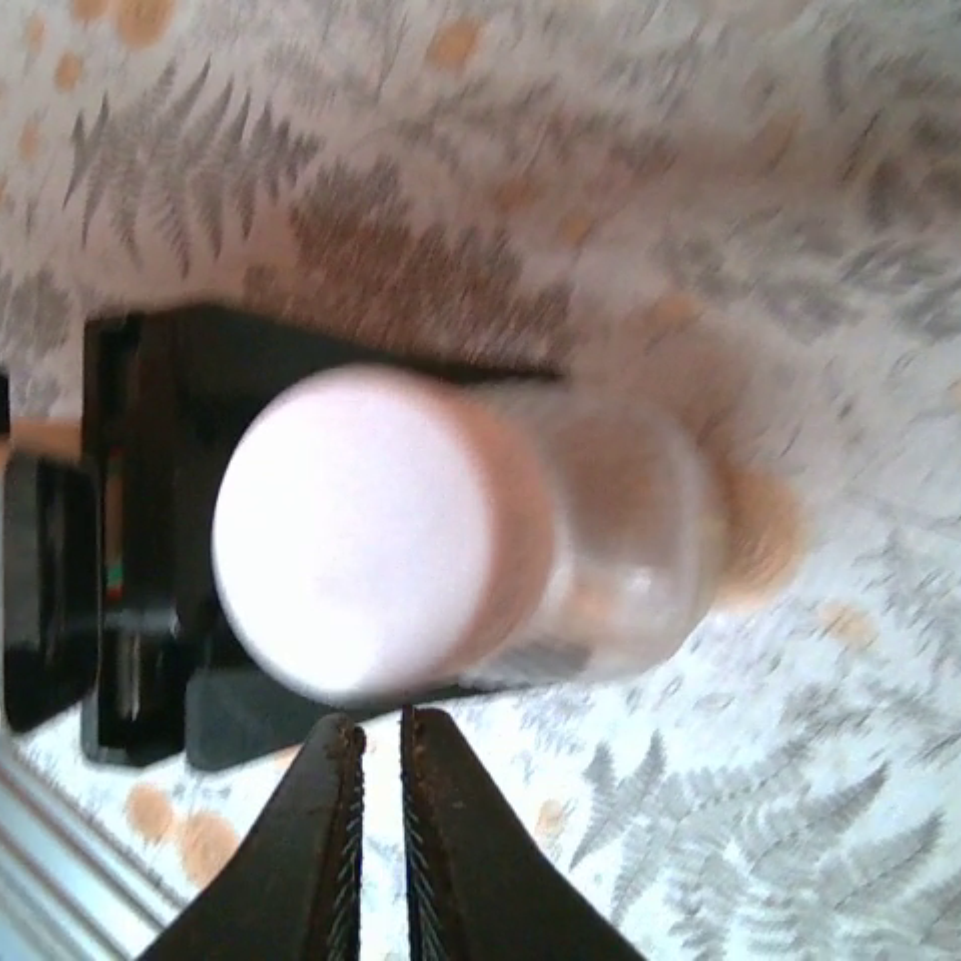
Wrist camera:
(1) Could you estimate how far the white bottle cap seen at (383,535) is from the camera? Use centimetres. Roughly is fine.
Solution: 9
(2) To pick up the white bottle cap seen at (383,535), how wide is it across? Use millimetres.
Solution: 41
